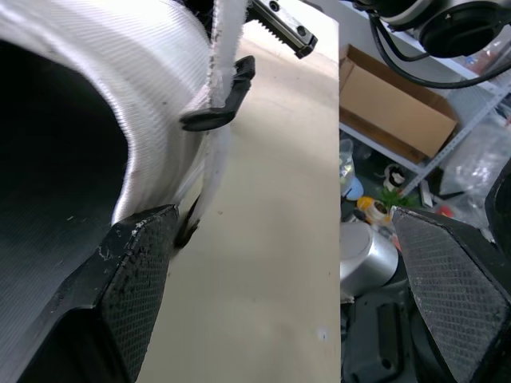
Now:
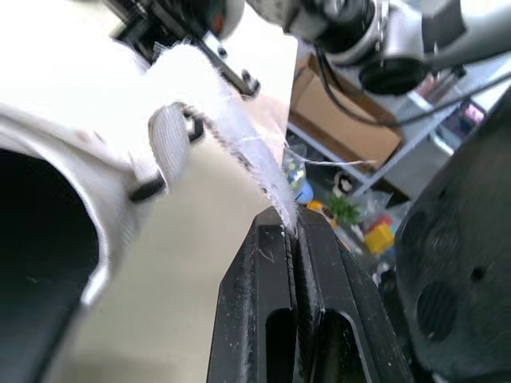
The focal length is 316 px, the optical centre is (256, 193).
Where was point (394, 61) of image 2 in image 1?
[462, 9]
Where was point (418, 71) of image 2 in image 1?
[494, 16]
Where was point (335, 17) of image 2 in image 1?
out of view
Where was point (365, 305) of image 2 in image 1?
on the gripper
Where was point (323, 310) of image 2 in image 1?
on the gripper
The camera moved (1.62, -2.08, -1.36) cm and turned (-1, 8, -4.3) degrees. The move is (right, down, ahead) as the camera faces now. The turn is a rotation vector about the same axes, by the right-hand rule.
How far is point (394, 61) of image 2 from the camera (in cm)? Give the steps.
Same point in image 1: (462, 9)
Lens distortion: small
With the camera's turn undone = (462, 9) rotated by (1, -8, 4.3) degrees = (418, 30)
Shift in y = 30 - 61 = -31 px
Pixels from centre = 30 - 193 = -163 px
Depth = (focal length * move down - pixels from centre * move ahead) / shift = (316 * (-2.08) - (-163) * (-1.36)) / (-31) = (-657.28 - 221.68) / (-31) = -878.96 / (-31) = 28.4 cm
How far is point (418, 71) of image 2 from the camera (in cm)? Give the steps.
Same point in image 1: (494, 16)
Lens distortion: small
With the camera's turn undone = (494, 16) rotated by (1, -8, 4.3) degrees = (444, 40)
Shift in y = 40 - 71 = -31 px
Pixels from centre = 40 - 193 = -153 px
Depth = (focal length * move down - pixels from centre * move ahead) / shift = (316 * (-2.08) - (-153) * (-1.36)) / (-31) = (-657.28 - 208.08) / (-31) = -865.36 / (-31) = 27.9 cm
